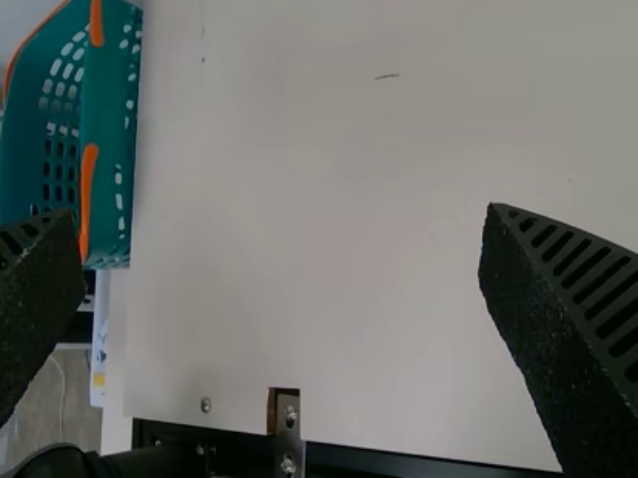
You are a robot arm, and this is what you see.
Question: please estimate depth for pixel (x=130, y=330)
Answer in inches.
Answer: Estimated at 27.2 in.

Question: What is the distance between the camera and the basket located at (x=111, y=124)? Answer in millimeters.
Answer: Depth: 707 mm.

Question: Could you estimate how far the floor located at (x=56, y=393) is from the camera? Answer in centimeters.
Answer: About 235.6 cm from the camera.

